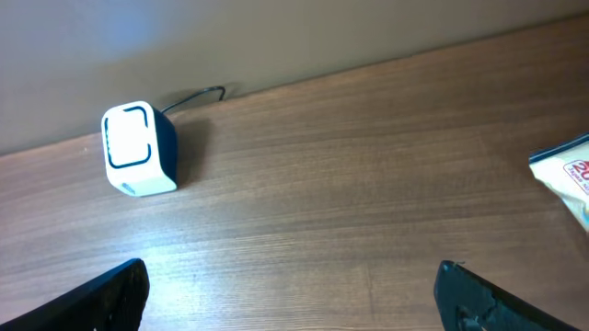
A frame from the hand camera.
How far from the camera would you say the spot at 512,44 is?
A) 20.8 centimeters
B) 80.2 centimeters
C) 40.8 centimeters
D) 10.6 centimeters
C) 40.8 centimeters

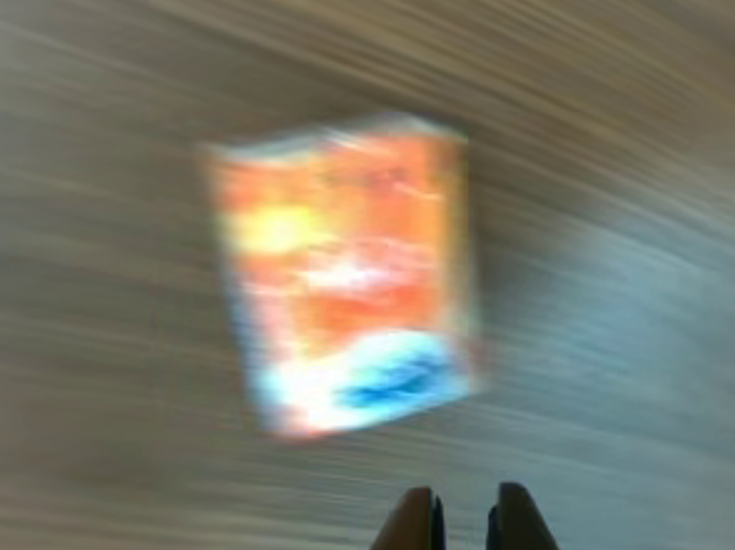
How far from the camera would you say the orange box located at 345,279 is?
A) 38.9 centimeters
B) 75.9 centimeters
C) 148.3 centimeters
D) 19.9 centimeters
D) 19.9 centimeters

